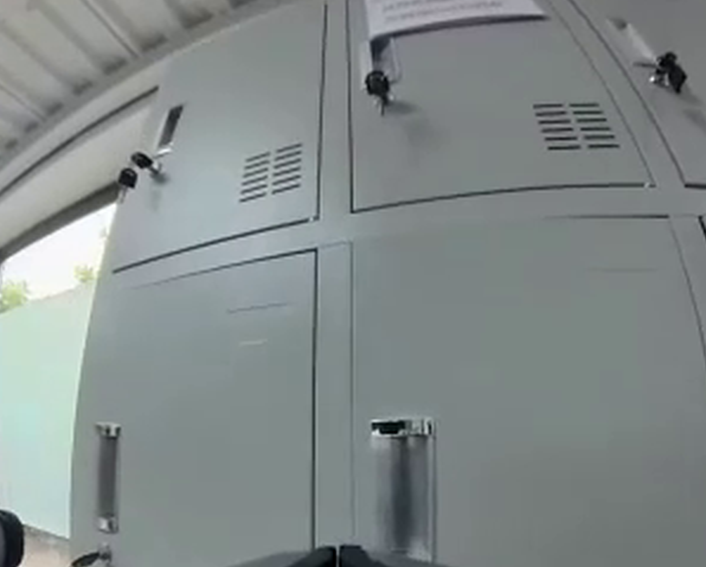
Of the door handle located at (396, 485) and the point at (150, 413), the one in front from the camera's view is the door handle located at (396, 485).
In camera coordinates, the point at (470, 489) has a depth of 20 cm.
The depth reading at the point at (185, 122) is 46 cm.
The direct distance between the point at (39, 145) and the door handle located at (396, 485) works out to 237 cm.
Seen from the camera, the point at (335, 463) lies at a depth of 23 cm.
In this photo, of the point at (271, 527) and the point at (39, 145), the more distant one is the point at (39, 145).
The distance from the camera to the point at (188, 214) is 37 cm.
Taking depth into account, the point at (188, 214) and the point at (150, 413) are 21 cm apart.
